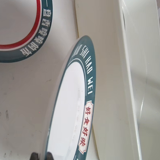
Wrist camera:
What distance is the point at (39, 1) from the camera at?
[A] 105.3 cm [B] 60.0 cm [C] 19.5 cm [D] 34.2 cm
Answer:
C
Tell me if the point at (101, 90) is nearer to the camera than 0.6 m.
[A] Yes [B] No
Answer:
A
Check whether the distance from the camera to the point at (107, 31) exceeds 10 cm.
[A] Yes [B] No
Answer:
A
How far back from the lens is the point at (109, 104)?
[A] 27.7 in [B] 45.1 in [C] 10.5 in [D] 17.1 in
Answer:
C
